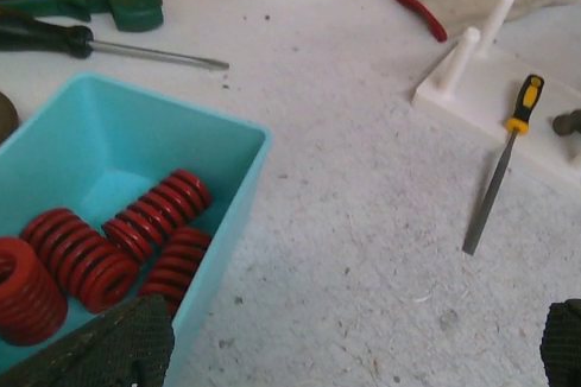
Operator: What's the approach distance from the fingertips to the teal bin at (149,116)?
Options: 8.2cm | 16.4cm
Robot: 16.4cm
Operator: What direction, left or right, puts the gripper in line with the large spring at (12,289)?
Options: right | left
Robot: left
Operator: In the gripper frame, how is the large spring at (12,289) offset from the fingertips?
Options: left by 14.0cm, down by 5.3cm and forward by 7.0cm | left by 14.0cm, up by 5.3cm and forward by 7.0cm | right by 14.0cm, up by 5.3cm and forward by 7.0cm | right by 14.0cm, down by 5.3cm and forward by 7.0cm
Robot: left by 14.0cm, down by 5.3cm and forward by 7.0cm
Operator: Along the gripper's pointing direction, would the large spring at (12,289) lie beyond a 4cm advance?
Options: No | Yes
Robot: Yes
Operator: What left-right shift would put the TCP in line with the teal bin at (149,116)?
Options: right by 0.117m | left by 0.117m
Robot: left by 0.117m
